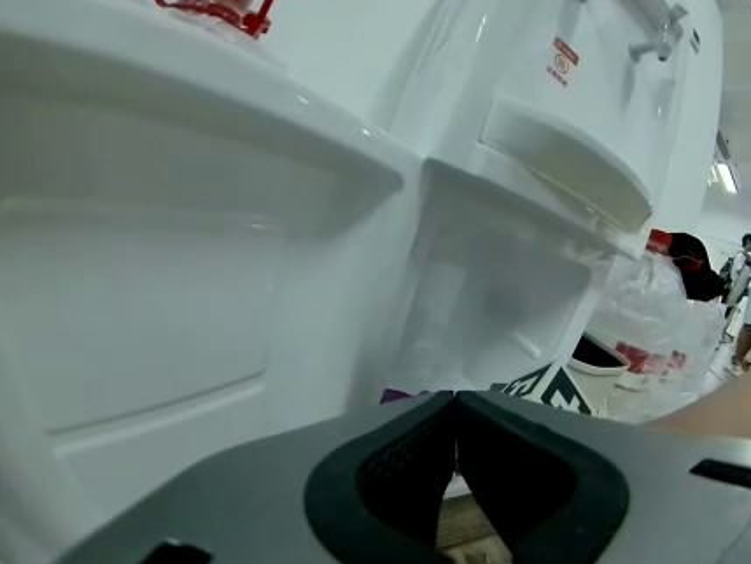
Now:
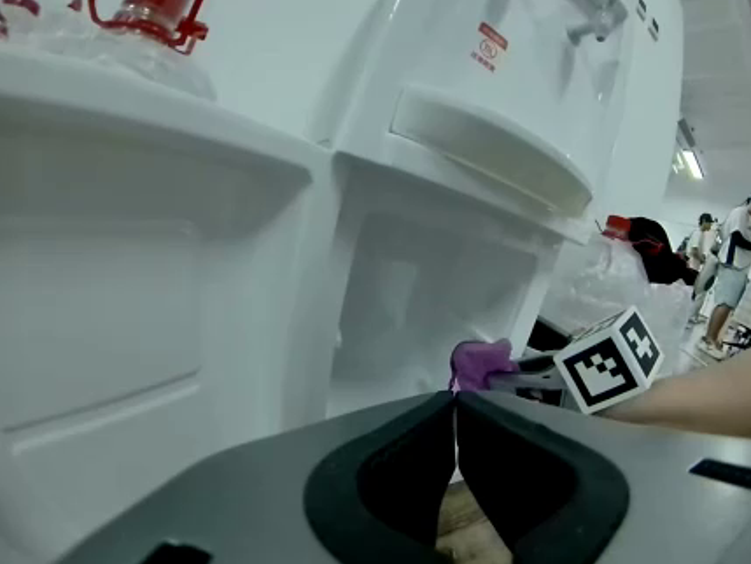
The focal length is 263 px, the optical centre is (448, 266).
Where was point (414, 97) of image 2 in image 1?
[504, 109]
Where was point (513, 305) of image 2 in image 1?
[562, 319]
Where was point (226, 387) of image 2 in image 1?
[288, 391]
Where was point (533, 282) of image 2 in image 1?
[584, 296]
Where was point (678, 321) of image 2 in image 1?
[709, 339]
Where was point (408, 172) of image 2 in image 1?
[495, 184]
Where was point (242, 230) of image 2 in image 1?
[324, 232]
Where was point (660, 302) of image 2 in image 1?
[695, 319]
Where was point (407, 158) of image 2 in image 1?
[493, 169]
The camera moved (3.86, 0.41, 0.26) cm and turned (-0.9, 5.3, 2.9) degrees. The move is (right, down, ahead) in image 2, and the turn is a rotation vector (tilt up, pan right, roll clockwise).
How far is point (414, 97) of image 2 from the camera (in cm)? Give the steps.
Match in image 1: (504, 109)
Lens distortion: too large to triangulate
Estimated depth ~ 15.2 cm
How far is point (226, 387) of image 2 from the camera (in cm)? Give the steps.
Match in image 1: (288, 391)
Lens distortion: too large to triangulate
Estimated depth ~ 15.0 cm
